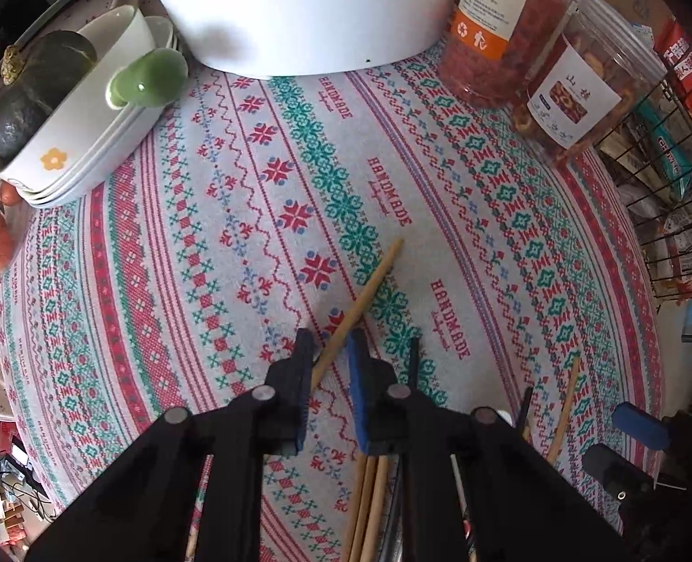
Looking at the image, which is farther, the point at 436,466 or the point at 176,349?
the point at 176,349

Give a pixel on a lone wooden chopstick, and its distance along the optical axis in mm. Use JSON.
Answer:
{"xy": [365, 294], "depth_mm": 129}

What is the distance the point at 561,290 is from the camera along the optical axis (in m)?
0.133

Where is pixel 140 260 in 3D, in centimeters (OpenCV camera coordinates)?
(-11.4, -1.0, 12.9)

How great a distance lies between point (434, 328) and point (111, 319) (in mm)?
176

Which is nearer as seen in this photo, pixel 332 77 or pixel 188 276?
pixel 188 276

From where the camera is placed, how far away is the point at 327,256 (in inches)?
5.20

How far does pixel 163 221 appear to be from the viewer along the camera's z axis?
0.435 ft

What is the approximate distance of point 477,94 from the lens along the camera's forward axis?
5.56 inches

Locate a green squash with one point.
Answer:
(23,108)

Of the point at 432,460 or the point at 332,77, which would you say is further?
the point at 332,77

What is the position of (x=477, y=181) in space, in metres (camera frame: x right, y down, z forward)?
(0.075, -0.055, 0.141)

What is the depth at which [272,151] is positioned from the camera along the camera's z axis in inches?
5.50

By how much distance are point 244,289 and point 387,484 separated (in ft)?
0.397

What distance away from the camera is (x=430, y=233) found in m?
0.136

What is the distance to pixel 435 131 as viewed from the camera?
0.145 meters

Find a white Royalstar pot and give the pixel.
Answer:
(305,16)

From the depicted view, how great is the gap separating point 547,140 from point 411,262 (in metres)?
0.124

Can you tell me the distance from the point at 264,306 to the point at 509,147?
173 mm

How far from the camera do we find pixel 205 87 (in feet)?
0.485
